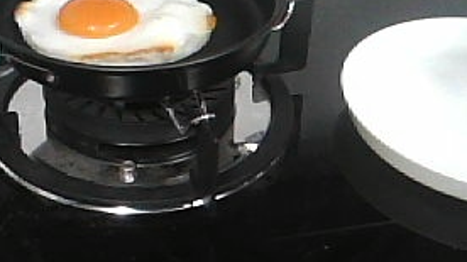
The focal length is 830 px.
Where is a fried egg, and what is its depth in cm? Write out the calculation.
Location: (105, 19)
Opposite edges: (15, 16), (213, 23)
Size in pixels = sqrt((213 - 15)^2 + (23 - 16)^2) = 198 px
Physical size ≈ 10.5 cm
Distance from the camera = focal length * physical size / size in pixels = 830 * 10.5 / 198 = 44.0 cm
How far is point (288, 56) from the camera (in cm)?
51.2
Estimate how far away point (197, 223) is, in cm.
42.3
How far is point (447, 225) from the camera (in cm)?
43.0
